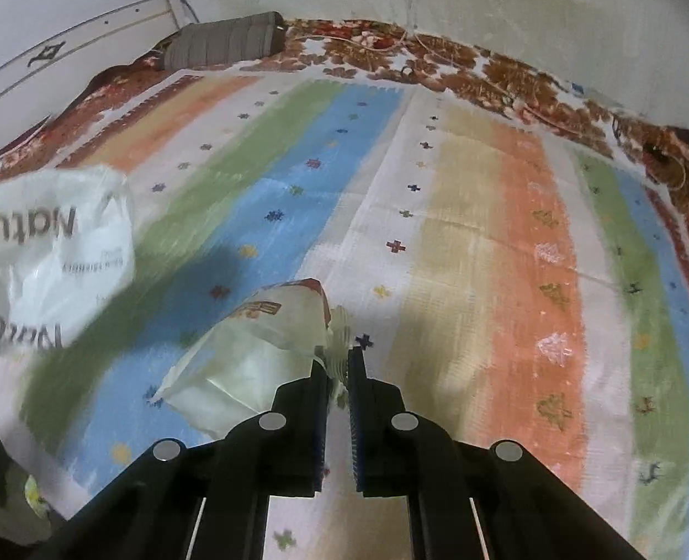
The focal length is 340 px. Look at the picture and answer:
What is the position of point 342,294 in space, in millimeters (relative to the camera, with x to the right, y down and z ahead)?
(-2, 14, 319)

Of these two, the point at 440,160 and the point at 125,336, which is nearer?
the point at 125,336

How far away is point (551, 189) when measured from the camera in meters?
0.463

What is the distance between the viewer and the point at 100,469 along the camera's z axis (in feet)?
0.628

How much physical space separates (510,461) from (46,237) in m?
0.211

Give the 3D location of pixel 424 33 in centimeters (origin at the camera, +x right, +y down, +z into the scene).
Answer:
(24.9, -74.1, 80.9)

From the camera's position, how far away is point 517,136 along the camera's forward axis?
22.62 inches

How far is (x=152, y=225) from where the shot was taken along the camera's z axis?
14.54 inches

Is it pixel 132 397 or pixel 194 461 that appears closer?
pixel 194 461

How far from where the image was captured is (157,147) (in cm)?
49.1

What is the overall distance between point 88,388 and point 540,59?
1.208 meters

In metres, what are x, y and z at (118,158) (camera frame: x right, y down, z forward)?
(-0.397, -0.214, 0.475)

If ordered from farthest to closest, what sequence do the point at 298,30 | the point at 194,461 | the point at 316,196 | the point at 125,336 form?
1. the point at 298,30
2. the point at 316,196
3. the point at 125,336
4. the point at 194,461

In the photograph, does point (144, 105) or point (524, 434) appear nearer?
point (524, 434)

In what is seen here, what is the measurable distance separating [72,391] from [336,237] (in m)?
0.319

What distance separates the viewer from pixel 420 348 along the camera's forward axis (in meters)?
0.287

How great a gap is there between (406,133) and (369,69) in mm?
353

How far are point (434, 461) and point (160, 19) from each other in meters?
1.519

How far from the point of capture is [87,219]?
138 millimetres

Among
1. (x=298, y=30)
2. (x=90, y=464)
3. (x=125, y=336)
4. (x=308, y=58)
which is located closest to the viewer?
(x=90, y=464)

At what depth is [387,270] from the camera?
0.339m

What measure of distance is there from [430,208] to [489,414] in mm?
253

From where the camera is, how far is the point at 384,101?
60.5 cm
